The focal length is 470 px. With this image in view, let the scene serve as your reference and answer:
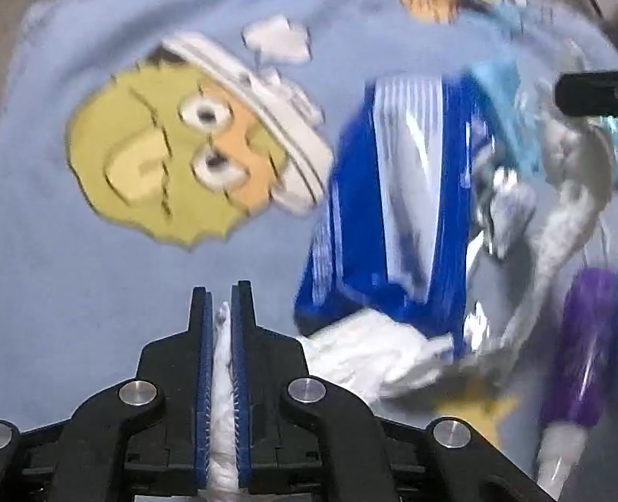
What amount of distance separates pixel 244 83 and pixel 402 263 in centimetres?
14.0

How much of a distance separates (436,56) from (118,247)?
250 millimetres

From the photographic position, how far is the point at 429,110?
0.697ft

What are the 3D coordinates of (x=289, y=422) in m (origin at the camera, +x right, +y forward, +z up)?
(-0.002, 0.075, -0.029)

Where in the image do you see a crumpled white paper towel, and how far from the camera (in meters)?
[569, 201], 0.176 meters

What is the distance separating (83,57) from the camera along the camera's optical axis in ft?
0.772

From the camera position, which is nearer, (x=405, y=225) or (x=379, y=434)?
(x=379, y=434)

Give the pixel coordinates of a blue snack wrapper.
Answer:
(391,209)

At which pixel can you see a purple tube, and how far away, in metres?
(584, 353), 0.197 metres

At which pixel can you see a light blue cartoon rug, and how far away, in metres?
[87, 49], 0.238 metres

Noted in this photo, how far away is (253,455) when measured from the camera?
0.067 metres

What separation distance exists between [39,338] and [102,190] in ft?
0.255

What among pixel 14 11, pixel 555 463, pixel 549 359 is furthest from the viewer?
pixel 14 11

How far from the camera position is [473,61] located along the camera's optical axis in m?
0.315

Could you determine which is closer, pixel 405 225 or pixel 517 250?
pixel 405 225

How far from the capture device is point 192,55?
25.7 centimetres

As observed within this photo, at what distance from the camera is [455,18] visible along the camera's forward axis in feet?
1.092

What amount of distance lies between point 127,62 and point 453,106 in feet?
0.611

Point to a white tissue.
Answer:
(224, 406)

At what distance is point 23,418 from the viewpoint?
0.159 metres

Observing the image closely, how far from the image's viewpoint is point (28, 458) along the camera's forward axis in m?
0.058

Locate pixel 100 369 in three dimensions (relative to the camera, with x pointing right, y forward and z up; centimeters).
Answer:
(-8.3, 17.5, -5.1)
